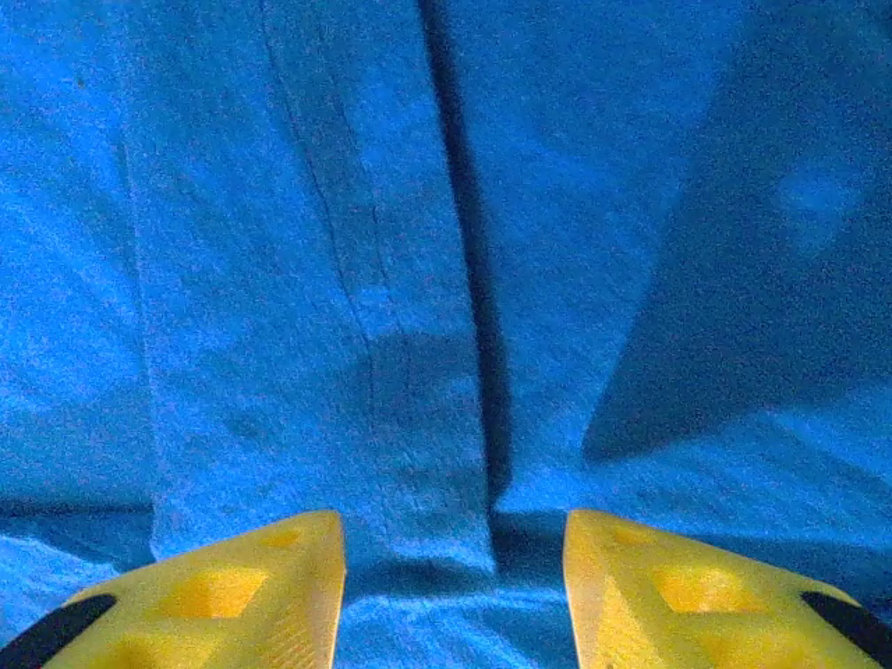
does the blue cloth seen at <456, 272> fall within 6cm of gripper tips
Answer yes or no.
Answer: Yes.
